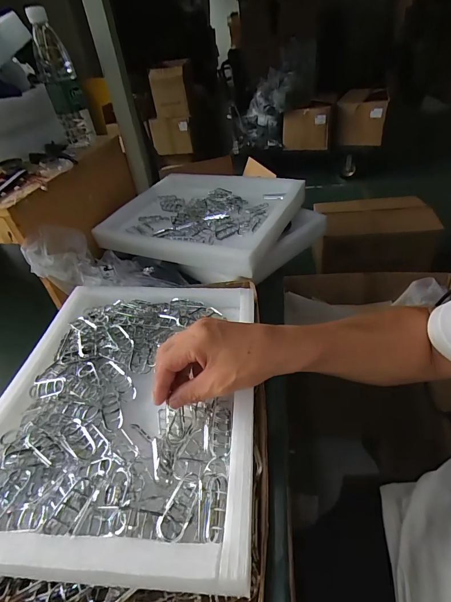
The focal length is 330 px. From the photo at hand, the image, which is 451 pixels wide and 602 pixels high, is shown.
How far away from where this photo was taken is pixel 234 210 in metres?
0.645

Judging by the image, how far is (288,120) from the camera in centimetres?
234.5

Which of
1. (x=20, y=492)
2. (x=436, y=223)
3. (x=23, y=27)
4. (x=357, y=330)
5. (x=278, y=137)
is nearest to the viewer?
(x=20, y=492)

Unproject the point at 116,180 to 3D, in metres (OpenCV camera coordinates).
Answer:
(-0.242, -0.268, 0.731)

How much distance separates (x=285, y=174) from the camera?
2.491 meters

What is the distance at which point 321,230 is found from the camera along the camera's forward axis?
2.213 ft

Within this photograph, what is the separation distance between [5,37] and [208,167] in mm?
920

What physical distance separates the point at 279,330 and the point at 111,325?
246mm

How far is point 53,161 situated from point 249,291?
427mm

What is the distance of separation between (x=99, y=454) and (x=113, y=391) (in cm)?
8.0

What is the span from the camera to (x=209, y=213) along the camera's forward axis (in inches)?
25.93

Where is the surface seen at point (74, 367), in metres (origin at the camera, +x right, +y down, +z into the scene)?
(-0.185, 0.081, 0.402)

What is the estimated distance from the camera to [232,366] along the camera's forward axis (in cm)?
29.9

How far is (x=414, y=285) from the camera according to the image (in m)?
1.075

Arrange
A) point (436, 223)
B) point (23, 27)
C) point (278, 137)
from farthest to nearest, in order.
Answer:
point (278, 137)
point (436, 223)
point (23, 27)

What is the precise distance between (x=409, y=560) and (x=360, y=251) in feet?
4.987

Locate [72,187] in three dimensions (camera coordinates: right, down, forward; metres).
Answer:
(-0.274, -0.203, 0.588)

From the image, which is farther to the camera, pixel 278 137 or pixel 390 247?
pixel 278 137

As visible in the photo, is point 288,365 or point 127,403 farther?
point 127,403

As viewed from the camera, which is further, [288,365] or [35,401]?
[35,401]

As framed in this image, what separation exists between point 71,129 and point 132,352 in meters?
0.516

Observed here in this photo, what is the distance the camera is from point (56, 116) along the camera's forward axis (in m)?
0.651

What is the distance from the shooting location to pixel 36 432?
33.9cm
